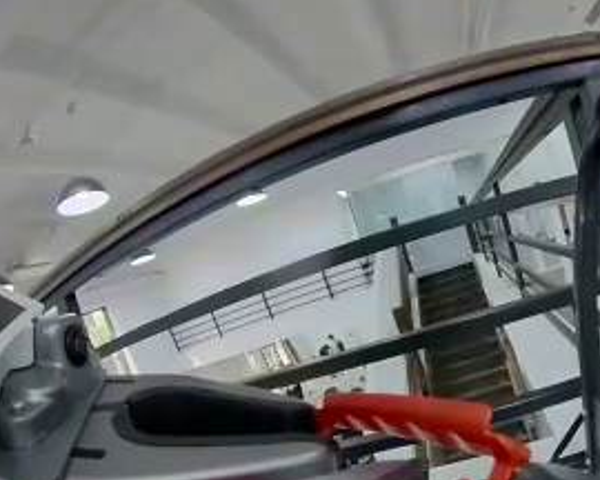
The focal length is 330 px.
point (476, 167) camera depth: 6.65m.
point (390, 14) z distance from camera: 4.06m.
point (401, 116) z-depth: 0.52m.
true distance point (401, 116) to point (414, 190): 7.07m.
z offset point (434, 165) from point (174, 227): 6.23m.
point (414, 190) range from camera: 7.16m.
